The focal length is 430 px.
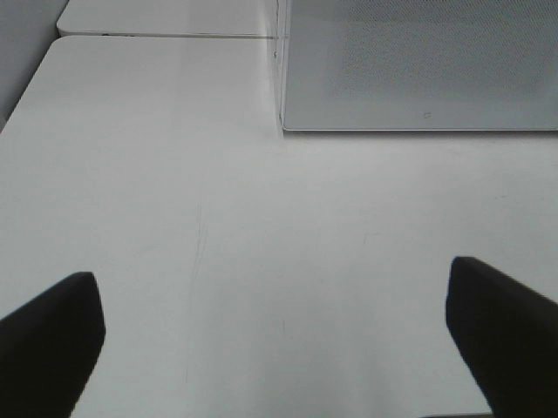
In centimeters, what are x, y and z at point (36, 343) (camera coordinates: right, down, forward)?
(-5.0, 3.2, 9.0)

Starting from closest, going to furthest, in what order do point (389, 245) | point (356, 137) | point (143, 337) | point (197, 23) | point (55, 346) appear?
point (55, 346) → point (143, 337) → point (389, 245) → point (356, 137) → point (197, 23)

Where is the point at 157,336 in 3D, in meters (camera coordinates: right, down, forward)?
(-0.105, 0.129, 0.381)

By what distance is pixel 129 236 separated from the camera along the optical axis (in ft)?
1.474

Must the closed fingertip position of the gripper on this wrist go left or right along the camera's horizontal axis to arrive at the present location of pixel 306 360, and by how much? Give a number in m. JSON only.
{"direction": "right", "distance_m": 0.025}

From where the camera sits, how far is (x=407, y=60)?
0.473 m

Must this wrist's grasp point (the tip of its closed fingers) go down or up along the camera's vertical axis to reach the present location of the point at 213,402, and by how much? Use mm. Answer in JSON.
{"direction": "down", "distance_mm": 139}

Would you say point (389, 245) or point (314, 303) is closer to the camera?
point (314, 303)

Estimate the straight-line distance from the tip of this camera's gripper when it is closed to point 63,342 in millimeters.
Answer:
54

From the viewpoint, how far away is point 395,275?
42.9 centimetres

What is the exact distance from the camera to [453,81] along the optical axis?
1.635 ft

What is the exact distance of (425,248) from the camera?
452 mm

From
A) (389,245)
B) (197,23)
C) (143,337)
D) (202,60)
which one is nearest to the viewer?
(143,337)

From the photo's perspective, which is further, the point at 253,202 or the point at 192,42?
the point at 192,42

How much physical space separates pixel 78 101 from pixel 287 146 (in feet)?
0.964

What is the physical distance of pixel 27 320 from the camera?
9.1 cm

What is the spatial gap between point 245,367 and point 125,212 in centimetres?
21.4

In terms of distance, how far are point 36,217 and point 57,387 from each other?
41.8 centimetres

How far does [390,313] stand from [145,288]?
232mm

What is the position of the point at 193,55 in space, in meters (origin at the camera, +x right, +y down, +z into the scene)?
(-0.130, -0.211, 0.675)

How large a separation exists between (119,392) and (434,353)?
26.8 cm

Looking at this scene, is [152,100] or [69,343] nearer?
[69,343]

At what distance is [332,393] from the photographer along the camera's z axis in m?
0.355

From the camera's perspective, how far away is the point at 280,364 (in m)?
0.369

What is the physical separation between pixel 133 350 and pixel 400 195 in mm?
322

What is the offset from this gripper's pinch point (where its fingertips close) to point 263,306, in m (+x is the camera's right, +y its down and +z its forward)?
(-0.013, 0.077, 0.282)

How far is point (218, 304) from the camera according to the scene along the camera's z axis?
1.320 feet
